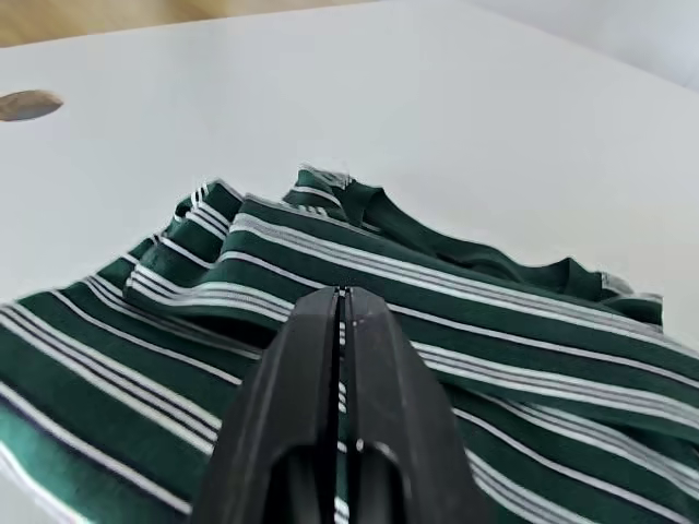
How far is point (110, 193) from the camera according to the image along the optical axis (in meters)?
0.197

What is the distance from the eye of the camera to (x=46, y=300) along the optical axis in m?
0.136

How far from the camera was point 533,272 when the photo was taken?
8.02 inches

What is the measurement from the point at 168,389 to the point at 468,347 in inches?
4.74

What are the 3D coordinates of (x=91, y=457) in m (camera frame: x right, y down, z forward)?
(-0.080, 0.055, 0.100)

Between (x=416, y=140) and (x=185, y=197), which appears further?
(x=416, y=140)

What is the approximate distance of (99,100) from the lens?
0.254 metres

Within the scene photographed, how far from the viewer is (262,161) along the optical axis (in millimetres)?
239

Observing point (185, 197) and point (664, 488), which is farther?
point (185, 197)

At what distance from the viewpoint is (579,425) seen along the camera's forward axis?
13.8cm

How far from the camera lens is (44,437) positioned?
0.331 feet

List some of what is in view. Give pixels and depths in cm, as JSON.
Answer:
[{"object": "striped cloth", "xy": [492, 349], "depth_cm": 14.7}]

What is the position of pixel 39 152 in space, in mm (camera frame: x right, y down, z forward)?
(-201, -82, 210)

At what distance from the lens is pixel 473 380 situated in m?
0.141

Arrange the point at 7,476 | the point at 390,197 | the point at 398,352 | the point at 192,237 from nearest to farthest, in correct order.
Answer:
1. the point at 398,352
2. the point at 7,476
3. the point at 192,237
4. the point at 390,197

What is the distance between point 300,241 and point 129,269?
81 millimetres

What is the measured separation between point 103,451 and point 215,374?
3.8 cm

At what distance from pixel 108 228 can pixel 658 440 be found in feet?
0.923
